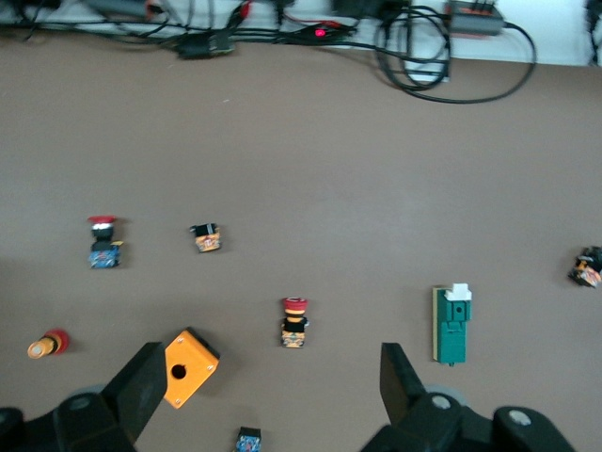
**How much is the width of the green switch at column 452, row 311? Report lengths in cm. Roughly is fine. Reply in plain English.**
Edge to edge, the green switch at column 452, row 311 spans 5 centimetres.

**the depth at the green switch at column 452, row 311? Report lengths in cm. Roughly is fine. Reply in plain English.**
As far as I can tell, the green switch at column 452, row 311 is 57 centimetres from the camera.

**Report the longest visible dimension of the green switch at column 452, row 311. Report lengths in cm. Roughly is fine. Reply in plain English.**
In the real world, the longest dimension of the green switch at column 452, row 311 is about 13 centimetres.

